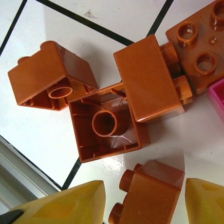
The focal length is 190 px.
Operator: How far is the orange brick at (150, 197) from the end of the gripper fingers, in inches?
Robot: 0.7 inches
